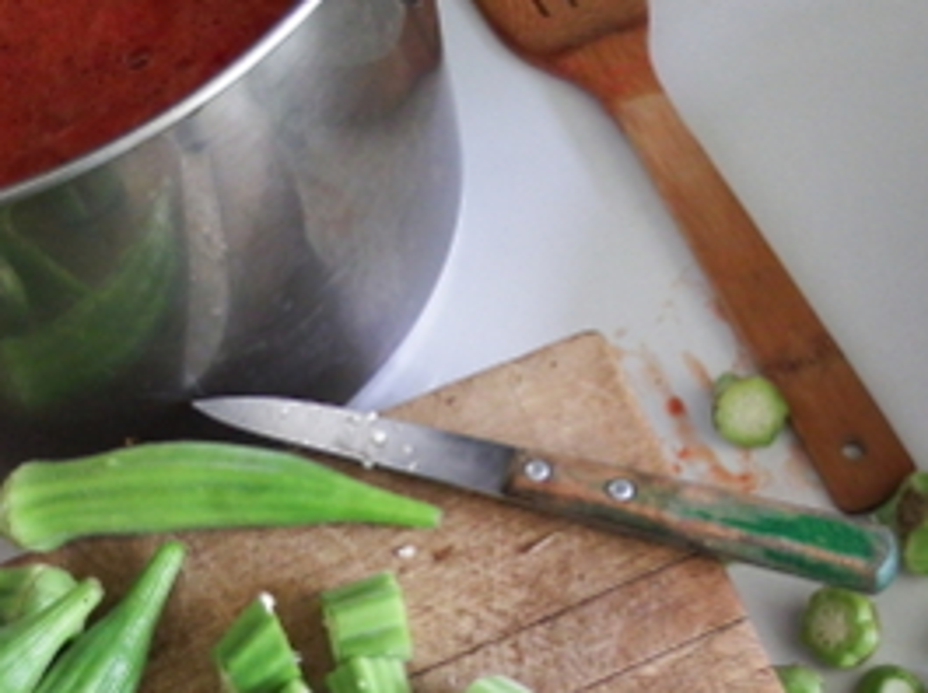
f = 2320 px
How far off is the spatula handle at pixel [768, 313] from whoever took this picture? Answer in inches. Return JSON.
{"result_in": 28.1}

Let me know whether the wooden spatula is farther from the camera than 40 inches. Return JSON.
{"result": false}

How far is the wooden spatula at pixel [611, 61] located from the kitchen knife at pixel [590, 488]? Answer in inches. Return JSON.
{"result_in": 7.6}

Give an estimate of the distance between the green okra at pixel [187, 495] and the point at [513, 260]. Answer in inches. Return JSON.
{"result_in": 6.2}

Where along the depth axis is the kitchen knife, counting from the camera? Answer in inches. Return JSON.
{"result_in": 24.6}

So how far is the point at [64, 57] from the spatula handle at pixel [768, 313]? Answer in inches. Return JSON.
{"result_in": 8.7}

